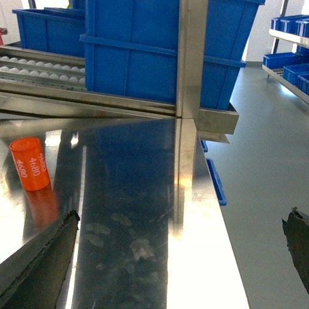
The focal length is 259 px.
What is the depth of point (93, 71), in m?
0.78
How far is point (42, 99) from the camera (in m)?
0.75
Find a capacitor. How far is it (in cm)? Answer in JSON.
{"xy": [30, 164], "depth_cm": 42.1}
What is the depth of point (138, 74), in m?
0.77
